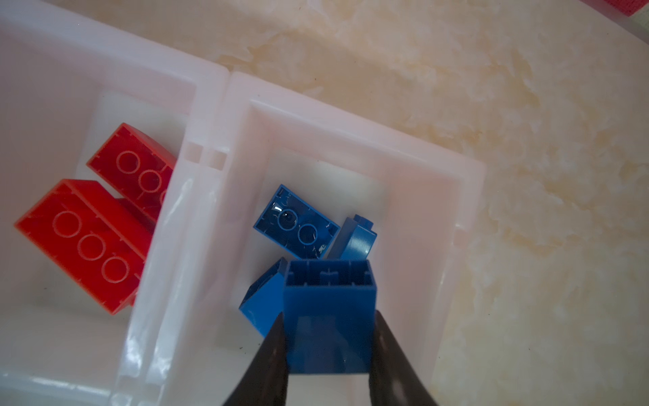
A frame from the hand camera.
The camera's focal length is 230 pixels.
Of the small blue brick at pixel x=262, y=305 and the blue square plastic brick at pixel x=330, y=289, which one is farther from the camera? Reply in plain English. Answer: The farther one is the small blue brick.
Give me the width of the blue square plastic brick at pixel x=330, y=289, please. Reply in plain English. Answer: Looks like 0.030 m.
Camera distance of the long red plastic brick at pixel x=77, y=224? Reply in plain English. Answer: I'd say 0.118 m.
